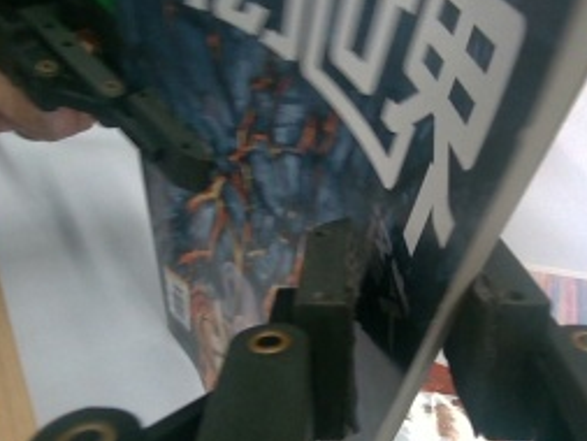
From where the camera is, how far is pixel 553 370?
0.06m

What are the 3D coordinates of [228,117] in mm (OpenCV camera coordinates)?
(-21, -34, 170)

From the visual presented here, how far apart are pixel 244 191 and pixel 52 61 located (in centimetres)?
9.1

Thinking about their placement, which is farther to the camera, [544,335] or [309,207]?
[309,207]

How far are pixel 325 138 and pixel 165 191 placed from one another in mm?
125

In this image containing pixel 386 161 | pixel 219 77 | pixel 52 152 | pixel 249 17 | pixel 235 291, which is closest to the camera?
pixel 386 161

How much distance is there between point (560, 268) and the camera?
0.30 meters

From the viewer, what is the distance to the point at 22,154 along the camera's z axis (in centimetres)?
48.9

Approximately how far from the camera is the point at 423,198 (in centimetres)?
8.2

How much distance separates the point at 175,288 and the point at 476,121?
0.23 meters

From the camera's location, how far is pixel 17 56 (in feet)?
0.65

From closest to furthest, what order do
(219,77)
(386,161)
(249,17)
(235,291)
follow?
1. (386,161)
2. (249,17)
3. (219,77)
4. (235,291)

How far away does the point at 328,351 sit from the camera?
2.98 inches

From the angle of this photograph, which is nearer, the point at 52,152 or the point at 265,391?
the point at 265,391

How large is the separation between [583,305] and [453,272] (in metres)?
0.23

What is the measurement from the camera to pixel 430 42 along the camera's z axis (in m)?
0.07

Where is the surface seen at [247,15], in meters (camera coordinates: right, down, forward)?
(-0.012, -0.056, 0.140)

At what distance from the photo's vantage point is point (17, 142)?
505mm

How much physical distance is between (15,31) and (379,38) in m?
0.17

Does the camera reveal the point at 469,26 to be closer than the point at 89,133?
Yes

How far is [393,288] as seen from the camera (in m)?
0.09

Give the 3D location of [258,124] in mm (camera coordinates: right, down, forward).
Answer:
(-10, -29, 155)
